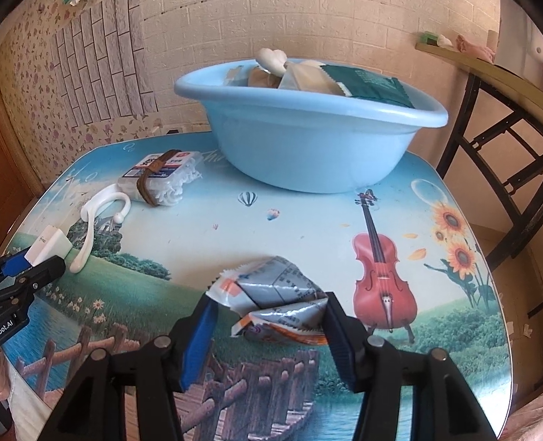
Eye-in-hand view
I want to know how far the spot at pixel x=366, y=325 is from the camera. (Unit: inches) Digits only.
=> 4.5
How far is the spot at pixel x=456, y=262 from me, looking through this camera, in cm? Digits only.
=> 14.1
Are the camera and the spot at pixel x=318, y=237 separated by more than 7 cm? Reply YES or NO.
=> YES
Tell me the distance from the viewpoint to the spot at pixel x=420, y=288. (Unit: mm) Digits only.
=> 128
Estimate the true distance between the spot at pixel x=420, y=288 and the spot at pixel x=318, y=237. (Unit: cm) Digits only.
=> 8.4
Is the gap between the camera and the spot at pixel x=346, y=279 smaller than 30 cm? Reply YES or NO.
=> YES
